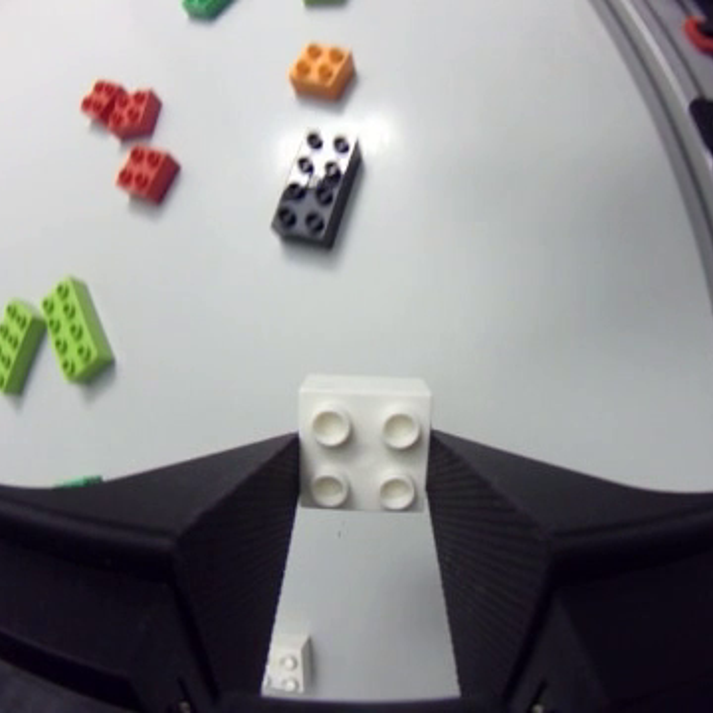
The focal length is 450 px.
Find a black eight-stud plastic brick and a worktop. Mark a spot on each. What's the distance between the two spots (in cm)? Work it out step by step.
Black eight-stud plastic brick: pixel (315, 189), depth ≈ 23.2 cm
Worktop: pixel (541, 298), depth ≈ 22.4 cm
Offset across the image ≈ 13.3 cm
Depth offset = 23.2 − 22.4 = 0.8 cm
Total distance = √(offset across the image² + depth offset²) = √(13.3² + 0.8²) = 13.3 cm
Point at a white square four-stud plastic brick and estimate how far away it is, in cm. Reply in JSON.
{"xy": [365, 446], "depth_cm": 10.3}
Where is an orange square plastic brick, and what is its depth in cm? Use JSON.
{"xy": [321, 72], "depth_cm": 24.9}
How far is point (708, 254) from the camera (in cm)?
20.5
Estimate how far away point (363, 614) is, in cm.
20.6
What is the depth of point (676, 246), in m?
0.217
